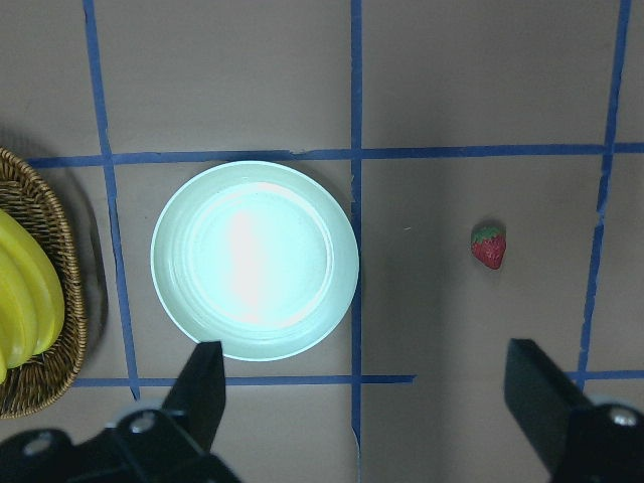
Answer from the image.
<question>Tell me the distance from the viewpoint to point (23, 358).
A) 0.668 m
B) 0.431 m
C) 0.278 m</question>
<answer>B) 0.431 m</answer>
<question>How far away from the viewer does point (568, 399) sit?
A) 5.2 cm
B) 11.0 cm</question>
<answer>B) 11.0 cm</answer>
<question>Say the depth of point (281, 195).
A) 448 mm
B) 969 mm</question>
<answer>A) 448 mm</answer>
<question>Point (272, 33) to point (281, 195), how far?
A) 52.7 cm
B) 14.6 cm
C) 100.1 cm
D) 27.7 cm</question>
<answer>B) 14.6 cm</answer>
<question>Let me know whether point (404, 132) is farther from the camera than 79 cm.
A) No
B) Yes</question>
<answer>A) No</answer>
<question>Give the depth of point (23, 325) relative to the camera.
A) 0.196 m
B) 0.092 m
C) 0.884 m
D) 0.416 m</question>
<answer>D) 0.416 m</answer>
